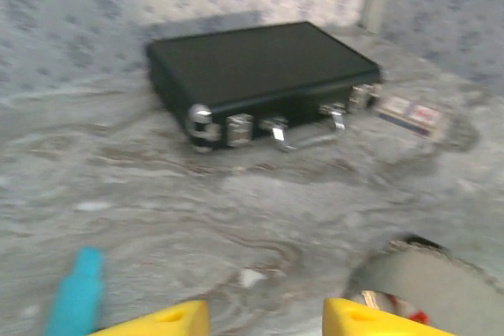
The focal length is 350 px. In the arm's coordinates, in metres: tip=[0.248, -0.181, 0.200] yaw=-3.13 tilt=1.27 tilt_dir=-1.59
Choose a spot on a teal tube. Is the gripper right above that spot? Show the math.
Teal tube: pixel (75, 298)
Going straight down, the gripper lands: below the picture
Error right in the picture ≈ -0.125 m
Error up in the picture ≈ 0.083 m
Picture right, in the arm's axes = (cos(yaw), sin(yaw)) = (cos(-3.13), sin(-3.13)) = (-1.000, -0.012)
Picture up, in the arm's axes = (-sin(yaw), cos(yaw)) = (0.012, -1.000)
Move = error right · picture right + error up · picture up = -0.125 · (-1.000, -0.012) + 0.083 · (0.012, -1.000) = (0.126, -0.082) m
Goal = tip + move = (0.248, -0.181) + (0.126, -0.082) = (0.374, -0.263) m
Length of the move = √(0.126² + (-0.082)²) = 0.150 m
Lined up (within 0.02 m)? 0.150 ≥ 0.02, so no
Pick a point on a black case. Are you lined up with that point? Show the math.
Black case: pixel (255, 69)
Going straight down, the gripper lands: below the picture
Error right in the picture ≈ 0.001 m
Error up in the picture ≈ 0.394 m
Picture right, in the arm's axes = (cos(yaw), sin(yaw)) = (cos(-3.13), sin(-3.13)) = (-1.000, -0.012)
Picture up, in the arm's axes = (-sin(yaw), cos(yaw)) = (0.012, -1.000)
Move = error right · picture right + error up · picture up = 0.001 · (-1.000, -0.012) + 0.394 · (0.012, -1.000) = (0.004, -0.394) m
Goal = tip + move = (0.248, -0.181) + (0.004, -0.394) = (0.252, -0.575) m
Length of the move = √(0.004² + (-0.394)²) = 0.394 m
Lined up (within 0.02 m)? 0.394 ≥ 0.02, so no
